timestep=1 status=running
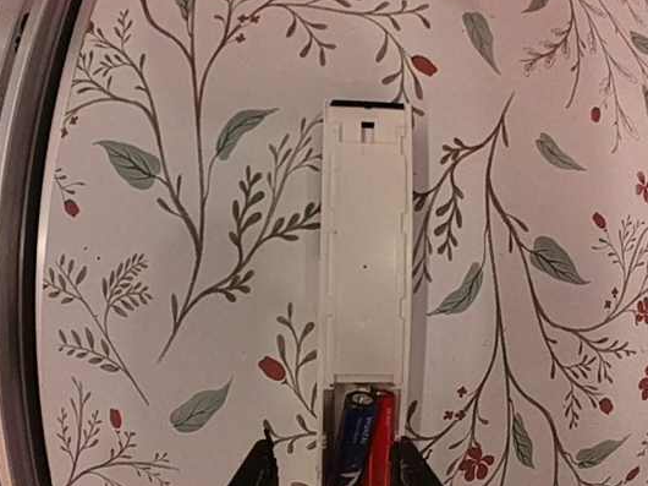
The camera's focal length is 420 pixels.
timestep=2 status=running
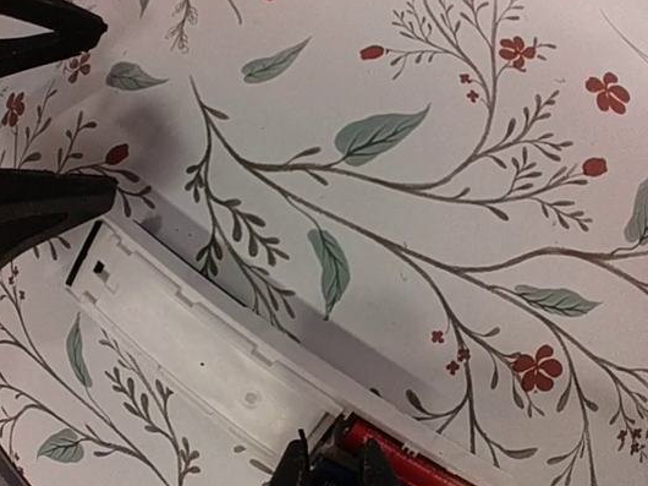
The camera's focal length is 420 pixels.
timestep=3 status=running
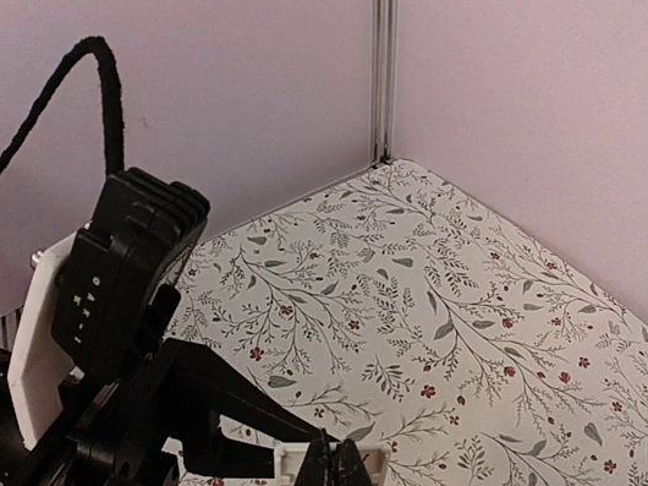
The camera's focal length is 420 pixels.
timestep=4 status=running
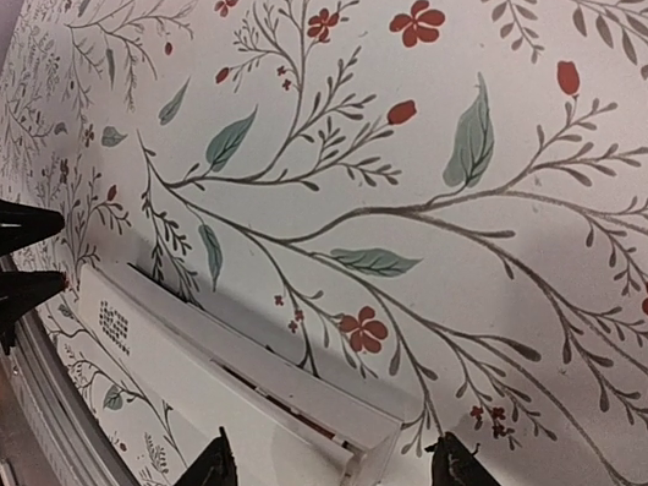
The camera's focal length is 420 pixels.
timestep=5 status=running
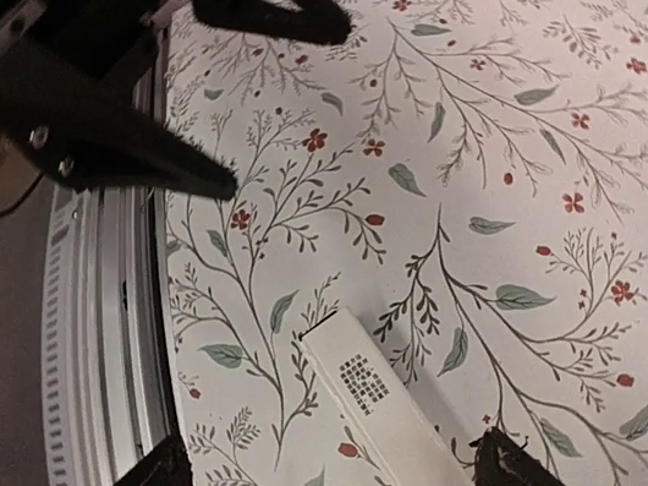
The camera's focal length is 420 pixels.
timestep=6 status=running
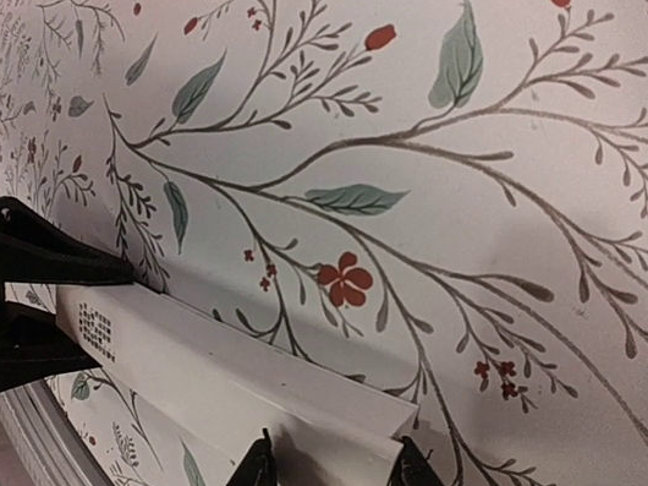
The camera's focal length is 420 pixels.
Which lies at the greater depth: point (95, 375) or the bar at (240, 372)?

point (95, 375)

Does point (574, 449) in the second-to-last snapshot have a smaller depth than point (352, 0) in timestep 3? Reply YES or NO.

YES

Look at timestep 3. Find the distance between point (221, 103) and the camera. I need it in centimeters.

59.9

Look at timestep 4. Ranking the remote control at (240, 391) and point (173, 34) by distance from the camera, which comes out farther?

point (173, 34)

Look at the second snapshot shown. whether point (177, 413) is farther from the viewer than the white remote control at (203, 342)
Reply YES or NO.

YES

